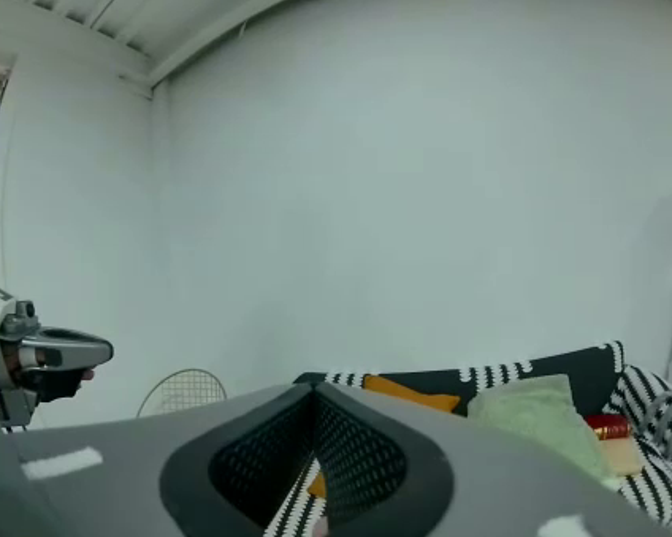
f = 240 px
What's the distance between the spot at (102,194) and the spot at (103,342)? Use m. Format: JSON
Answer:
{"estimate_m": 1.546}
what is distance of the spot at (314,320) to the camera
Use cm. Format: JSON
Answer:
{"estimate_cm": 122.5}
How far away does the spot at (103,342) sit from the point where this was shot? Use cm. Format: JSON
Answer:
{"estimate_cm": 21.5}
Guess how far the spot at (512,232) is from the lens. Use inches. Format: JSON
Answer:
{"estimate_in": 36.1}
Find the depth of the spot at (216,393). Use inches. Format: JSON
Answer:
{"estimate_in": 50.0}
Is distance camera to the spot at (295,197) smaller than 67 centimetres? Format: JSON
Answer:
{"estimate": false}
